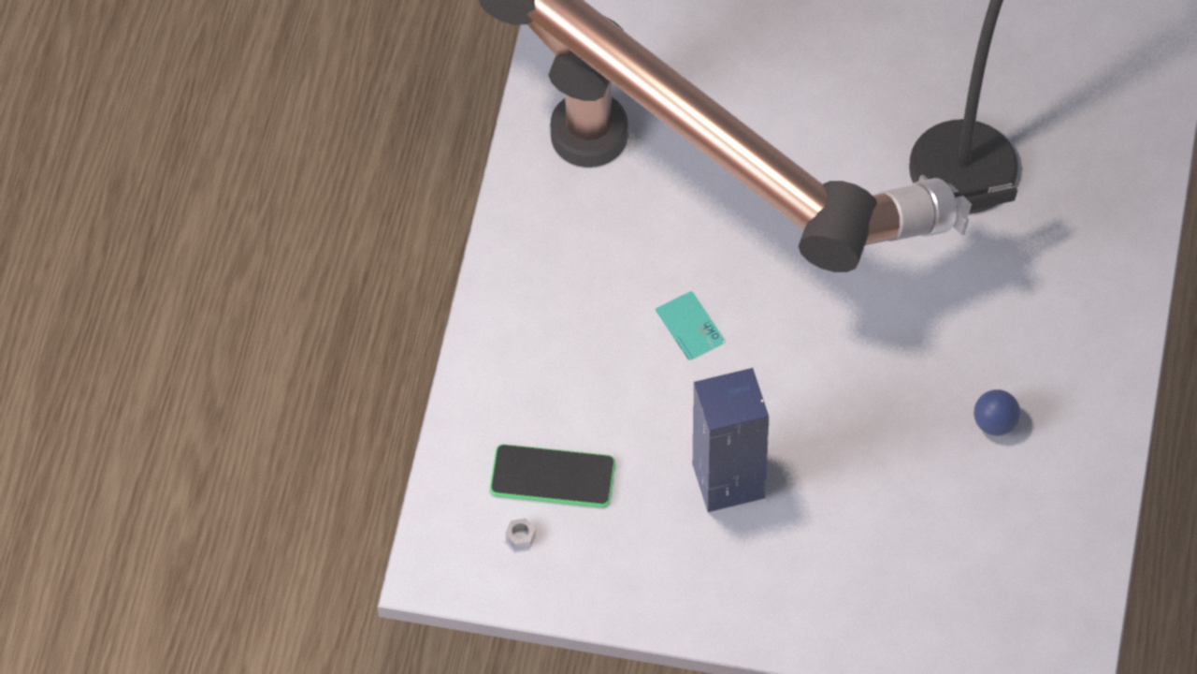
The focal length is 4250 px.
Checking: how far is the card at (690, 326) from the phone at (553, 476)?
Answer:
27 centimeters.
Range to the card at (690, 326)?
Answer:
525 centimeters.
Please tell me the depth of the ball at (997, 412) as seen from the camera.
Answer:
513 centimeters.
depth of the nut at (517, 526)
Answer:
510 centimeters.
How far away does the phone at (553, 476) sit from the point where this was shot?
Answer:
514 centimeters.
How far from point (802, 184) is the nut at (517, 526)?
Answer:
53 centimeters.
